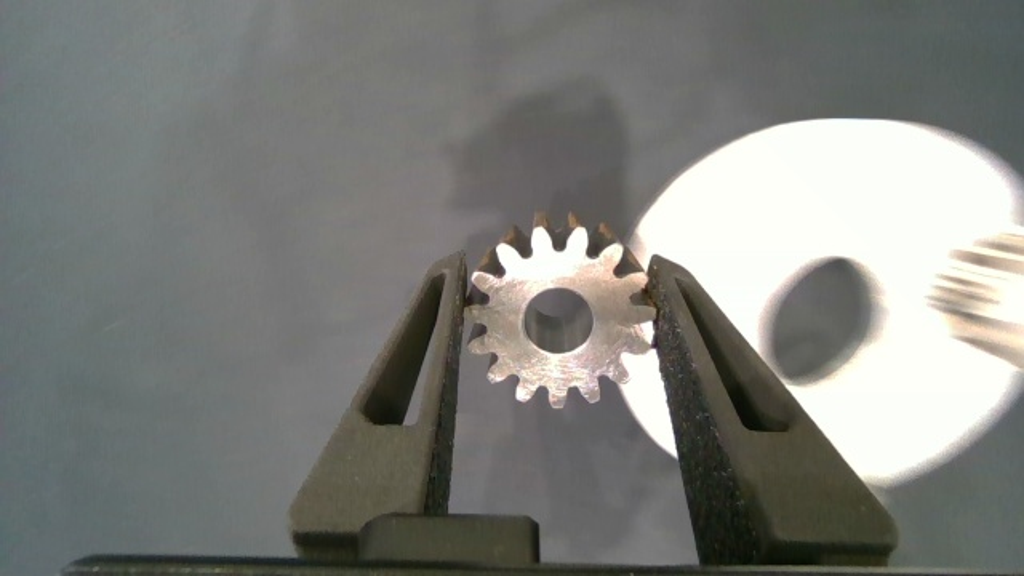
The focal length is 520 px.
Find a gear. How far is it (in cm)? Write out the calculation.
Position in the image: (560, 349)
Edges: (488, 378), (628, 253)
Apparent size = sqrt((628 - 488)**2 + (378 - 253)**2) = 188 px
Actual size ~ 4.3 cm
Distance from the camera = focal length * actual size / apparent size = 520 * 4.3 / 188 = 11.9 cm
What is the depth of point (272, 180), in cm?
17.7
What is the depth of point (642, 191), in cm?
17.6
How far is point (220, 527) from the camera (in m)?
0.215
